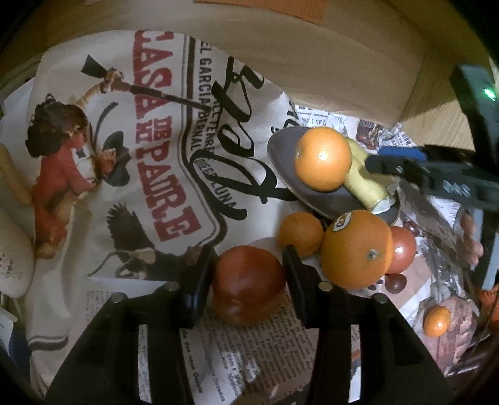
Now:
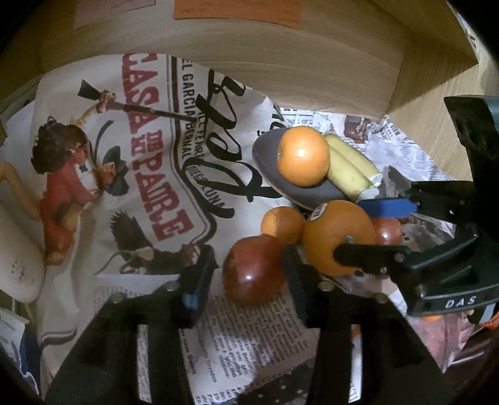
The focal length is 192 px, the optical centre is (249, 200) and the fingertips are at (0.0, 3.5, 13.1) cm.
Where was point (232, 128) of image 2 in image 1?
[246, 121]
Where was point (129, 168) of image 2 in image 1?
[132, 156]
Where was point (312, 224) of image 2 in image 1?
[334, 235]
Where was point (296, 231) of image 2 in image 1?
[315, 241]
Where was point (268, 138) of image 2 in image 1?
[285, 136]
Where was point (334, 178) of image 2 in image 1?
[351, 185]
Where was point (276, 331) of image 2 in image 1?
[288, 347]
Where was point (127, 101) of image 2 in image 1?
[135, 82]
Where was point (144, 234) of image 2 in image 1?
[144, 232]
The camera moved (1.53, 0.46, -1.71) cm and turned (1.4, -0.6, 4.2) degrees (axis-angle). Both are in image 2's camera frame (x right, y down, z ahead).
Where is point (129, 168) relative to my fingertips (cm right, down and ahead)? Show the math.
In image 1: (132, 156)
Lens distortion: too large to triangulate
Depth ≈ 18.3 cm
Right of the camera ≈ -13.4 cm
Down from the camera ≈ -3.6 cm
From the fingertips = (right, down, depth) - fingertips = (-13.4, -3.6, 18.3) - (0.0, 3.5, 13.1) = (-13.4, -7.1, 5.2) cm
If I closed now, would that point be between the fingertips? no
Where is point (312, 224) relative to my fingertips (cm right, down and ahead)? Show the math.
In image 1: (334, 235)
Lens distortion: too large to triangulate
Depth ≈ 14.2 cm
Right of the camera = (x - centre x) × depth / focal length = (312 - 249) × 14.2 / 192 = 4.7 cm
Down from the camera = (y - centre y) × depth / focal length = (224 - 200) × 14.2 / 192 = 1.8 cm
From the fingertips = (right, down, depth) - fingertips = (4.7, 1.8, 14.2) - (0.0, 3.5, 13.1) = (4.7, -1.7, 1.1) cm
If I closed now, would that point be between the fingertips? maybe
